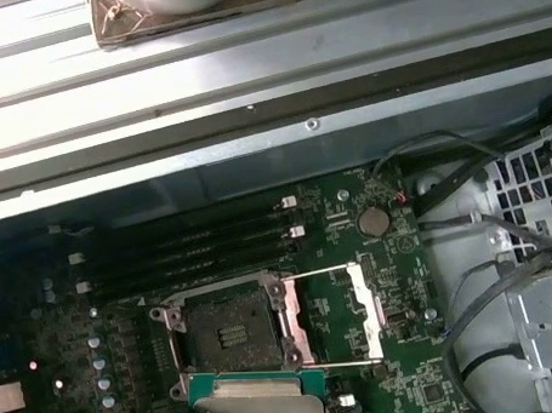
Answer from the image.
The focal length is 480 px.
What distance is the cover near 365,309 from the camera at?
The depth is 13.1 inches.

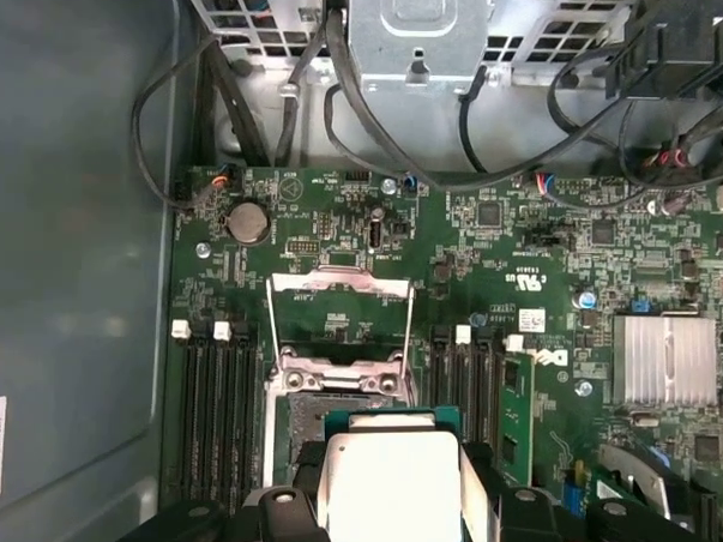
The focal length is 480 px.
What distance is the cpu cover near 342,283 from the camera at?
The depth is 9.5 inches.

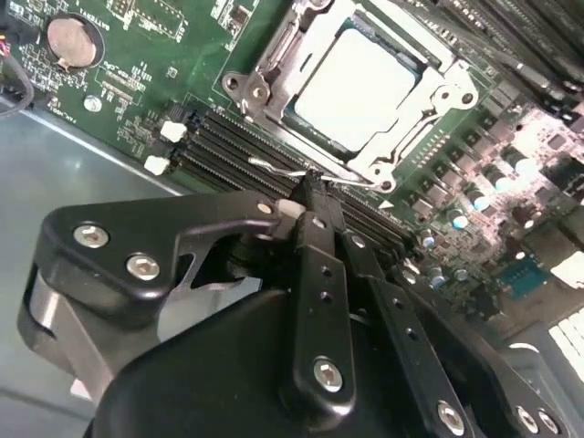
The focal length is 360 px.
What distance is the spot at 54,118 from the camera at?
The depth is 7.0 inches.

